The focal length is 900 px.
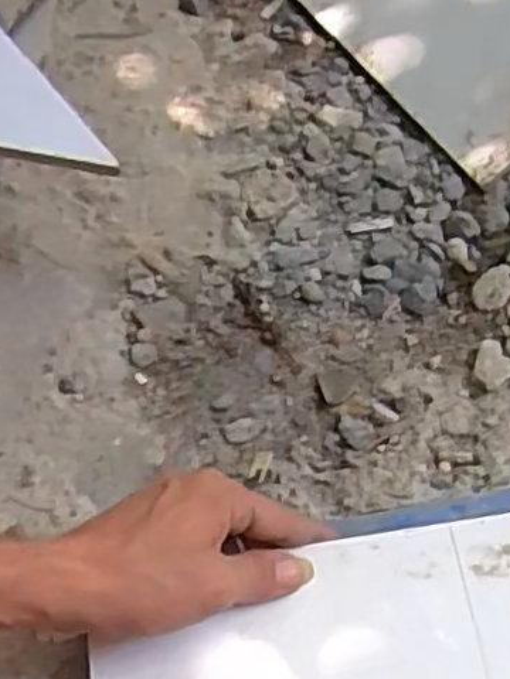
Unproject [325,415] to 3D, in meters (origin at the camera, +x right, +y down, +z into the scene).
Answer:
(0.048, 0.052, 0.601)

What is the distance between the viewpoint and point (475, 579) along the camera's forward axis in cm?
47.1

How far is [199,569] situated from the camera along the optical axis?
417 millimetres

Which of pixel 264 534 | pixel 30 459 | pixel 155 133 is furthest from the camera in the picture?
pixel 155 133

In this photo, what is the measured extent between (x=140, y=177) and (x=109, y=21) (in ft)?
0.569

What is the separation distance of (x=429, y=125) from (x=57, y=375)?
35.2 cm

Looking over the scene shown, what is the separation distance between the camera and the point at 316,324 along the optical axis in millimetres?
642

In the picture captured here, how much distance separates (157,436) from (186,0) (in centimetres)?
42.3

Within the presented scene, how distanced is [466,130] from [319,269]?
6.51 inches

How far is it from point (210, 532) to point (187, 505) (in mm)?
17

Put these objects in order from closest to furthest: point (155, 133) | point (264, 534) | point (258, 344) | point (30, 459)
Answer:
point (264, 534) → point (30, 459) → point (258, 344) → point (155, 133)

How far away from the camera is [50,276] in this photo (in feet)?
2.133

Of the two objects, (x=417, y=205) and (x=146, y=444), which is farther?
(x=417, y=205)

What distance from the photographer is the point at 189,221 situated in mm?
679

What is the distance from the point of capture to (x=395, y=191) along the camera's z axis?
70.0cm

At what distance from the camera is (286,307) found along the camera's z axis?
648 mm

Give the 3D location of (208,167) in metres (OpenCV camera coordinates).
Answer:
(-0.034, -0.130, 0.708)

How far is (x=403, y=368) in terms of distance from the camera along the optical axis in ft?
2.034

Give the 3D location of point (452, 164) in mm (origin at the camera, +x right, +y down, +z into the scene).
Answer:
(154, -134, 703)

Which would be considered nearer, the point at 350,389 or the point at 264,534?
the point at 264,534

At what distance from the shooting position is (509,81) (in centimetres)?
69.4

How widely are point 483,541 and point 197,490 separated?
0.163 metres

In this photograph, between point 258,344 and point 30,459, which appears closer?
point 30,459
